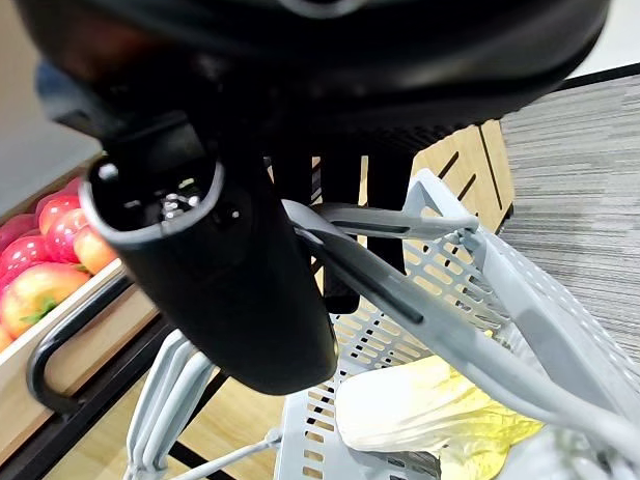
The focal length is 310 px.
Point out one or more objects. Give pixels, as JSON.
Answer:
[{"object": "pale yellow-white leafy cabbage", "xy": [421, 414]}]

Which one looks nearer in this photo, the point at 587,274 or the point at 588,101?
the point at 587,274

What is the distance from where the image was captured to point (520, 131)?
136.5 centimetres

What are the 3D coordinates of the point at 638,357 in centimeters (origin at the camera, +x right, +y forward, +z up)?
(58.5, 56.4, -21.6)

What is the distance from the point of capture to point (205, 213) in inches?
1.89

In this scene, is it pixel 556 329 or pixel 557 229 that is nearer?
pixel 556 329

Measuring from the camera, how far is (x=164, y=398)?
0.129m

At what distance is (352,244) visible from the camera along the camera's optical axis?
0.278 feet

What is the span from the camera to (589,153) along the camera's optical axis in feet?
3.397

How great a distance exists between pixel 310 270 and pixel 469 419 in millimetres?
253

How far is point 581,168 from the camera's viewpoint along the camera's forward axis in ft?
3.285

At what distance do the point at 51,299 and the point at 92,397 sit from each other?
0.302 ft

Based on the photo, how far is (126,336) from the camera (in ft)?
0.927

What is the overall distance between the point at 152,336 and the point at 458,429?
283 mm

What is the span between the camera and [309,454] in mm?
264

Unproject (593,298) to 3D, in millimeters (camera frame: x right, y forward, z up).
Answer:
(603, 689, -128)

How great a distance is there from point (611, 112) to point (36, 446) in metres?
1.678

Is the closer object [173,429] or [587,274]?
[173,429]
